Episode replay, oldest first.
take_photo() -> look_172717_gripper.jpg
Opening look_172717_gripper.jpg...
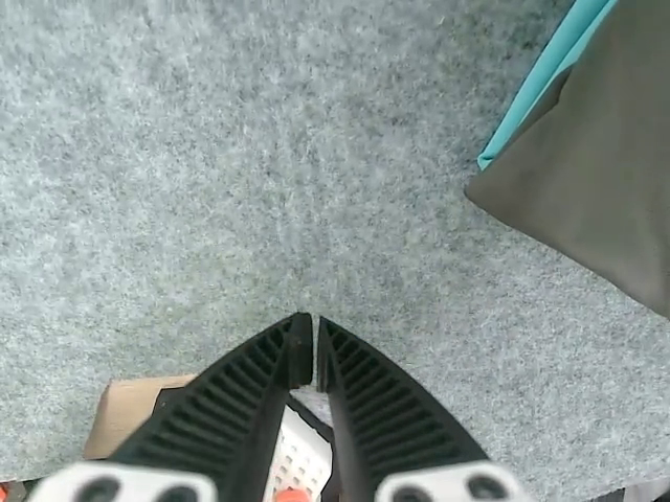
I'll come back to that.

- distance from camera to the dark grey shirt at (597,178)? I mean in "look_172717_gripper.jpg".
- 158 millimetres
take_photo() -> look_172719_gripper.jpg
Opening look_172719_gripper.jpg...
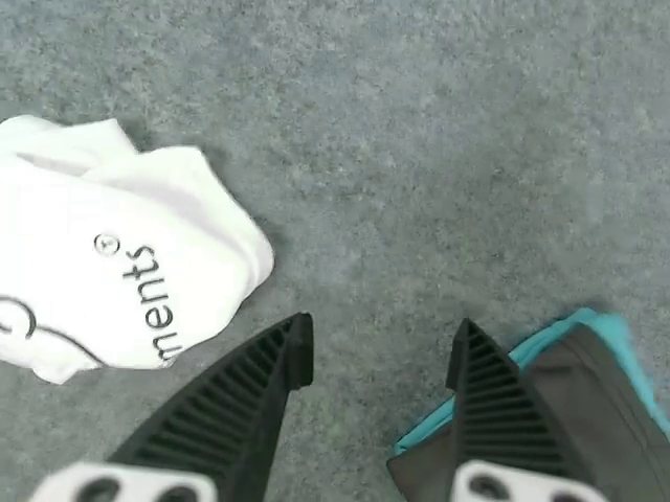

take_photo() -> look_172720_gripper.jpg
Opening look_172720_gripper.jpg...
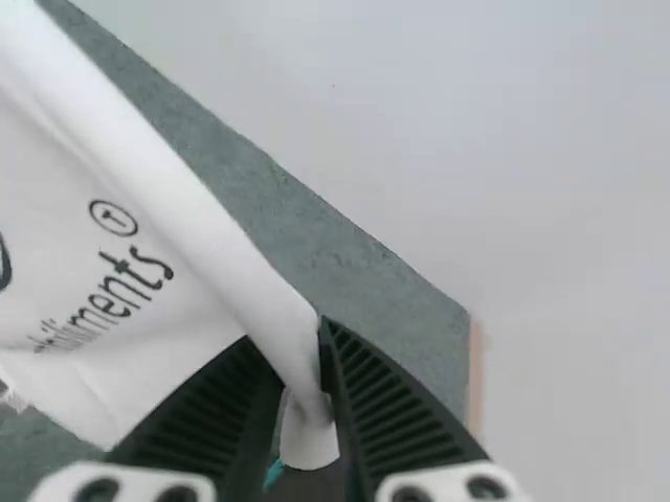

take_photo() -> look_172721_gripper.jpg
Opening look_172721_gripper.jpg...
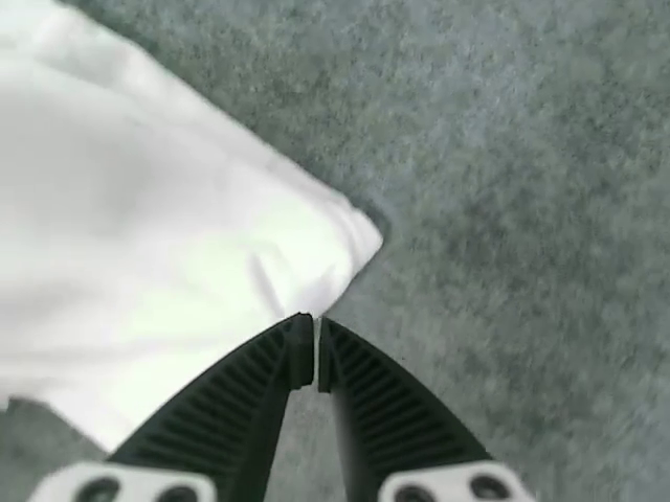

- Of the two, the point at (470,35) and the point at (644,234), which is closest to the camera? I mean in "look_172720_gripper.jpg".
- The point at (470,35)
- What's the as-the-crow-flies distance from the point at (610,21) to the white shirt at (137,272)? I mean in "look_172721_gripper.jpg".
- 227 millimetres
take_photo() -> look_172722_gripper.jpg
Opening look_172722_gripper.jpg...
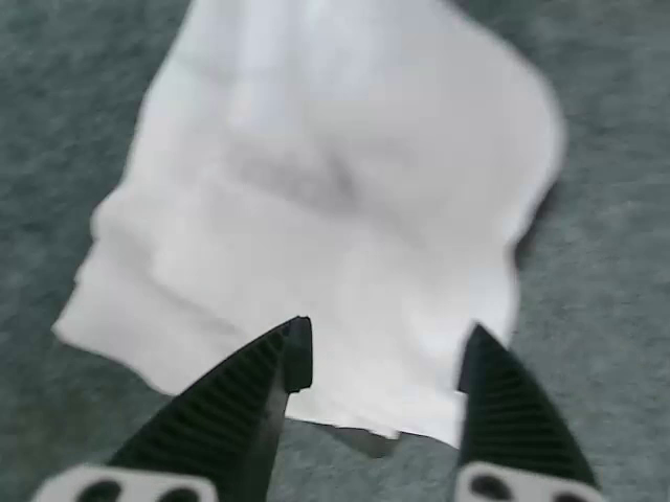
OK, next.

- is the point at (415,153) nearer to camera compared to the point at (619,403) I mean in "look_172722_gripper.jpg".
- Yes
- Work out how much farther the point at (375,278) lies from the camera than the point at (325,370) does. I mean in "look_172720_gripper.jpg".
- 472 millimetres
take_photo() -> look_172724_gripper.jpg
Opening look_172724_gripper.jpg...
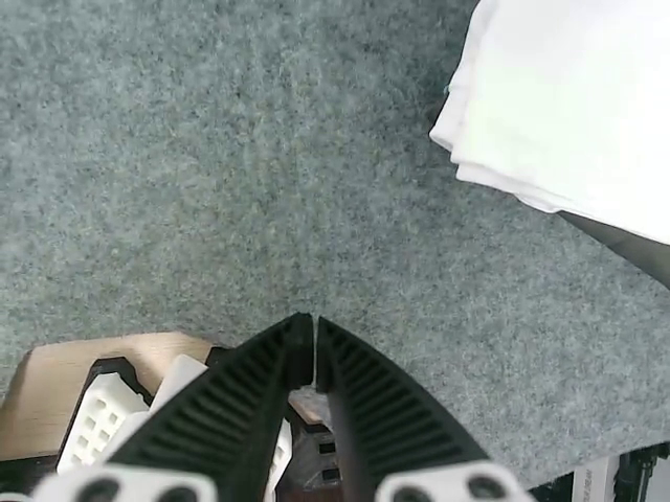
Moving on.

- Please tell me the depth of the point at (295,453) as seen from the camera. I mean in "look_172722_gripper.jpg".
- 253 millimetres
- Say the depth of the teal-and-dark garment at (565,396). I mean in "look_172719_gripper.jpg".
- 294 millimetres
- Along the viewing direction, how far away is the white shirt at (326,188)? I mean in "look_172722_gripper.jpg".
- 223 millimetres
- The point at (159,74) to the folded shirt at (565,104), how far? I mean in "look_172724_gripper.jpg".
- 153 millimetres
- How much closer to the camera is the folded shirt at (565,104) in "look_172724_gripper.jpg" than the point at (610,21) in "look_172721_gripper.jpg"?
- 49 millimetres
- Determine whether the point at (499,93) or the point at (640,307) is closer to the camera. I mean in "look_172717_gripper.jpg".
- The point at (499,93)
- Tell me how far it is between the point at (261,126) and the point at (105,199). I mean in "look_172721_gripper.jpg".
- 70 millimetres
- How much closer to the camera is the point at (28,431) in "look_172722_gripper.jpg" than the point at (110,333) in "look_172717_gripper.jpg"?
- 36 millimetres
